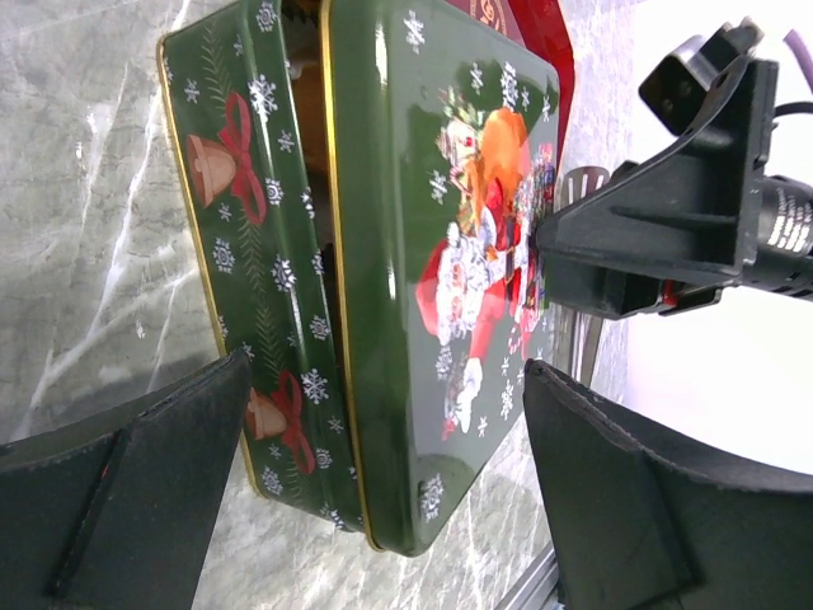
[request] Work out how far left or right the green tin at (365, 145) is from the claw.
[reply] 0.4 centimeters to the left
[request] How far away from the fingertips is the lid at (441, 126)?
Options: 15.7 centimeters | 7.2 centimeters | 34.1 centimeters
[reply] 7.2 centimeters
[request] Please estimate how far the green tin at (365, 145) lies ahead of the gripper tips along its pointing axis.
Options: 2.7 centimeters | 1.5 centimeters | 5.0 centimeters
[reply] 2.7 centimeters
